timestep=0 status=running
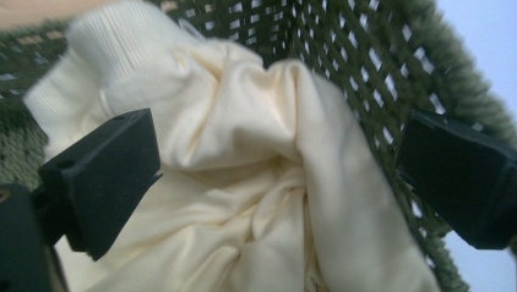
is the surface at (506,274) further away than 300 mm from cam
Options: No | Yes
No

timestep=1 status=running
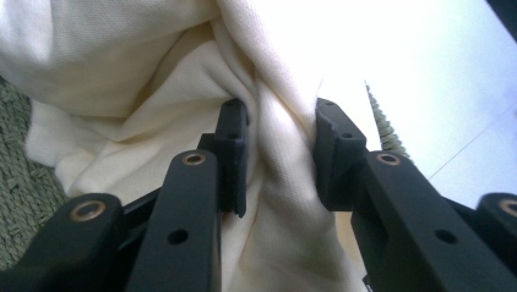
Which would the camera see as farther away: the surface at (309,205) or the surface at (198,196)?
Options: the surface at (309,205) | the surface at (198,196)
the surface at (309,205)

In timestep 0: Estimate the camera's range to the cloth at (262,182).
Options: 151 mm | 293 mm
151 mm

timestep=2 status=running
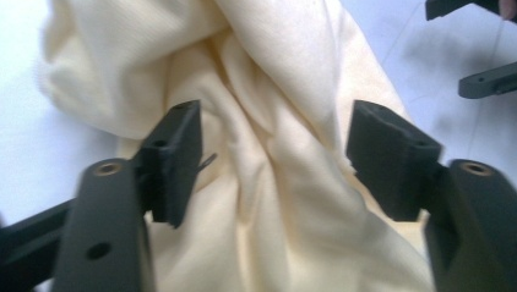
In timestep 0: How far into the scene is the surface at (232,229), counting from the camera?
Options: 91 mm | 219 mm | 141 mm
141 mm

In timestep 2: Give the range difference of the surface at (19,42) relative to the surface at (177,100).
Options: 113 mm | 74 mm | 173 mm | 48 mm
74 mm

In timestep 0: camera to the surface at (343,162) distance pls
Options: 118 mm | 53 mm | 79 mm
118 mm

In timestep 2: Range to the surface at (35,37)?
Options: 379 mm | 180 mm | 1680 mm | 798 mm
180 mm

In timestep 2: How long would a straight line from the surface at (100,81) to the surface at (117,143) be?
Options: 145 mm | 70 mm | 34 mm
70 mm

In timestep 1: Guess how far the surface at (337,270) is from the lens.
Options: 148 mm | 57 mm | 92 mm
92 mm

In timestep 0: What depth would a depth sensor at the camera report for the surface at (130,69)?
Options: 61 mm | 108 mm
108 mm

